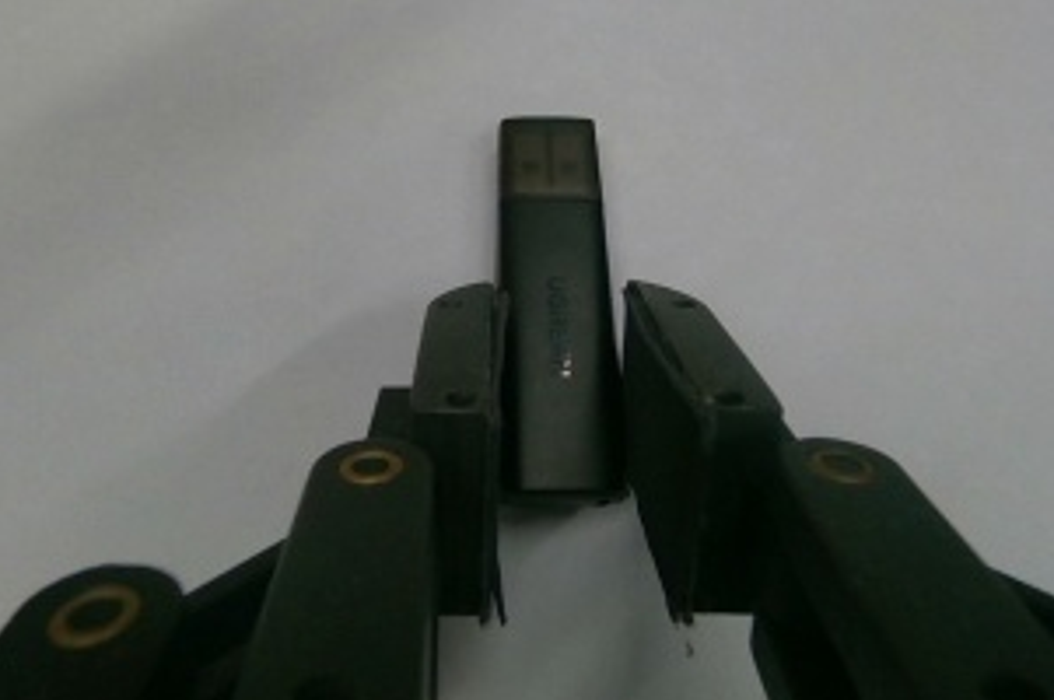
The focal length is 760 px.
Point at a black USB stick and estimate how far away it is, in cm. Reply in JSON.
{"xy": [558, 376], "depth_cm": 9.2}
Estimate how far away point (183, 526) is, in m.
0.104
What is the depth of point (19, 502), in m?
0.104
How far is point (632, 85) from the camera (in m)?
0.136
